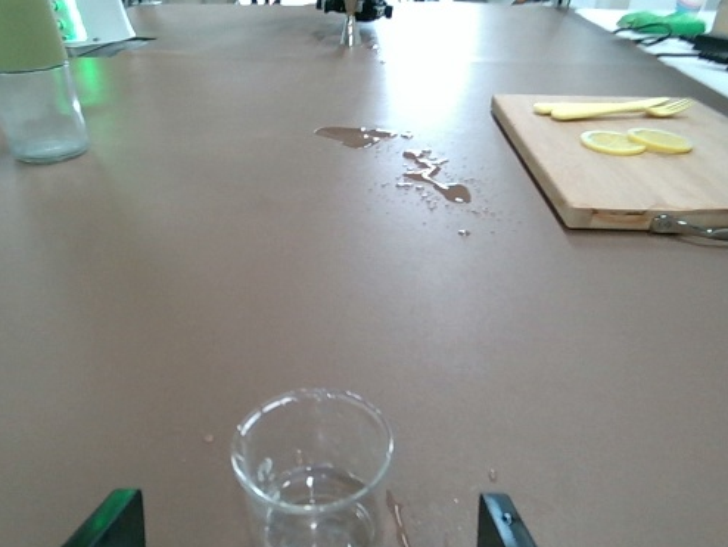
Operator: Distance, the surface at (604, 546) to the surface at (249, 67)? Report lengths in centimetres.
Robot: approx 87.0 centimeters
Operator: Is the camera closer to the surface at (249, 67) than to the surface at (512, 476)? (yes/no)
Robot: no
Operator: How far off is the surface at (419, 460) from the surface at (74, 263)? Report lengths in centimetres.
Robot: Roughly 27.2 centimeters in a straight line.
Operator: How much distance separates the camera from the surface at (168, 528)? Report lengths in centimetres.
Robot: It's roughly 20.7 centimeters from the lens.
